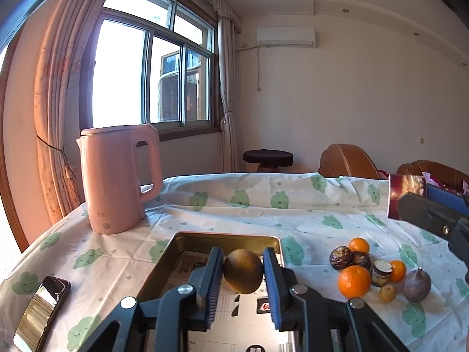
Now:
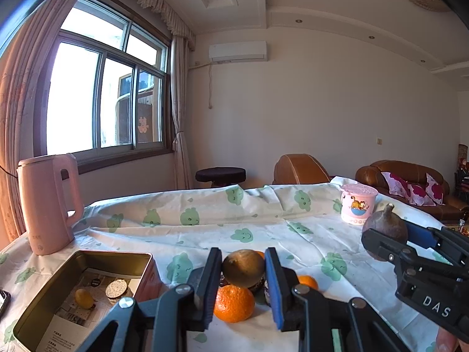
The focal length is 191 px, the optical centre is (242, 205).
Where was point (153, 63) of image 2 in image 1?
[200, 42]
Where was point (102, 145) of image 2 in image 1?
[151, 121]
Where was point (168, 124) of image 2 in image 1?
[216, 104]
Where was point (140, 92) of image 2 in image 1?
[187, 70]
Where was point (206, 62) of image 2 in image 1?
[253, 44]
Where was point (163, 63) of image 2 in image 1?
[210, 44]
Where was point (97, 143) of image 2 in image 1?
[146, 119]
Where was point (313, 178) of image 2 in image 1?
[364, 171]
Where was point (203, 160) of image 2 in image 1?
[251, 142]
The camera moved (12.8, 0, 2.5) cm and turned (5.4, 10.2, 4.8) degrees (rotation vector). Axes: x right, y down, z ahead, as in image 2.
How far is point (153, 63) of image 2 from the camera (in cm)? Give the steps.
Match in image 1: (200, 42)
Lens distortion: too large to triangulate
Depth ≈ 175.7 cm
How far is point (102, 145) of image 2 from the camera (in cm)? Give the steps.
Match in image 1: (151, 121)
Lens distortion: too large to triangulate
Depth ≈ 121.4 cm
